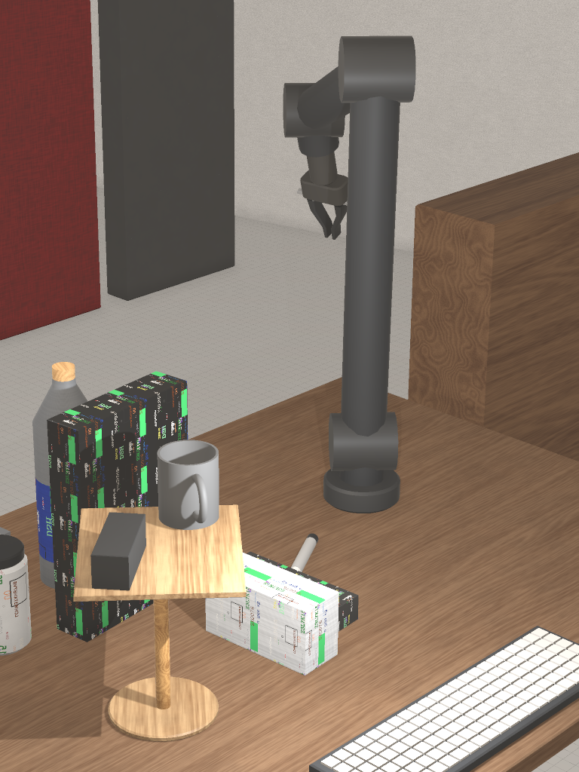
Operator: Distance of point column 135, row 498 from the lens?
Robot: Maybe 2.29 metres.
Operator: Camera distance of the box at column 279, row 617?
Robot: The depth is 2.21 metres.
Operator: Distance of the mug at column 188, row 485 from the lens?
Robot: Depth: 2.07 metres.
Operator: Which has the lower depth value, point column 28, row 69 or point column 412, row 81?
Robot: Point column 412, row 81, I think.
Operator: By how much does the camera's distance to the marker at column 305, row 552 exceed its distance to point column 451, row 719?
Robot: 0.38 metres.
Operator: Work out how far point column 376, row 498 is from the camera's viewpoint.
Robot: Approximately 2.62 metres.
